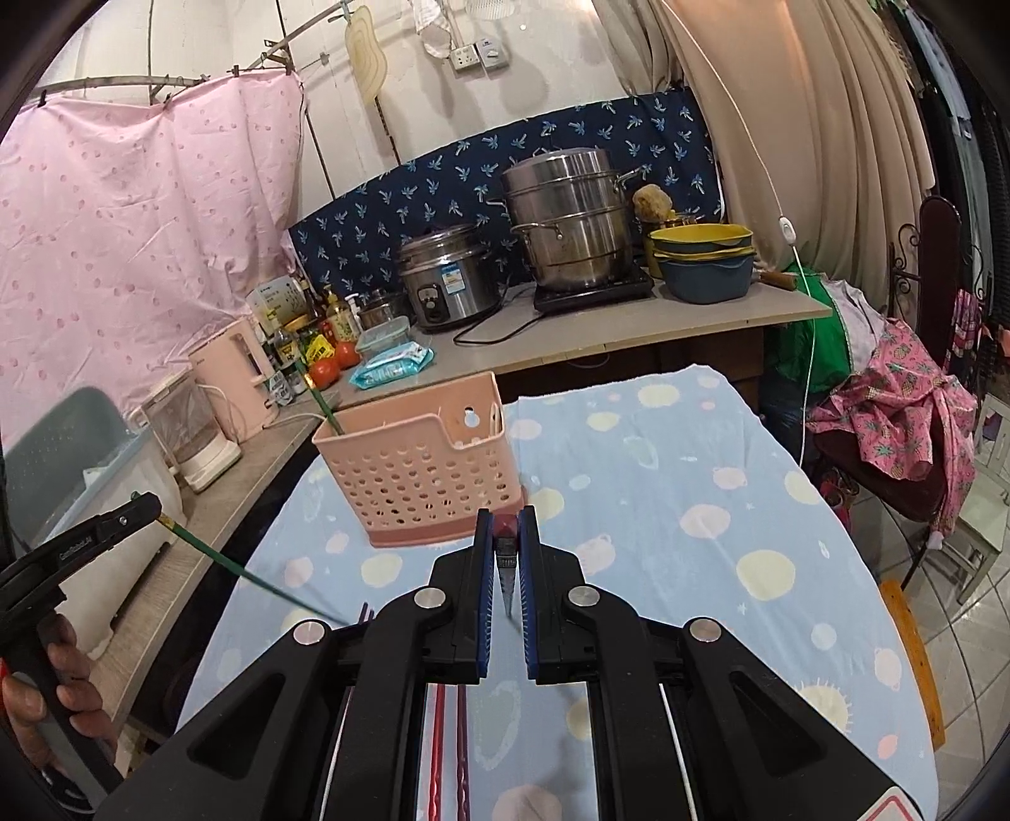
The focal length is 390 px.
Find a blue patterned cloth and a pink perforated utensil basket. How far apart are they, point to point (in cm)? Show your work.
Blue patterned cloth: pixel (348, 243), depth ≈ 118.3 cm
Pink perforated utensil basket: pixel (418, 460), depth ≈ 35.6 cm
Difference across the image ≈ 81.6 cm
Depth difference = 118.3 − 35.6 = 82.7 cm
Distance = √(difference across the image² + depth difference²) = √(81.6² + 82.7²) = 116.2 cm
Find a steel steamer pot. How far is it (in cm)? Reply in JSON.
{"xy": [566, 203], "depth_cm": 73.3}
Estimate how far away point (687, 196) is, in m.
0.888
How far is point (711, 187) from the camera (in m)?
0.849
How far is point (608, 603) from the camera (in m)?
0.071
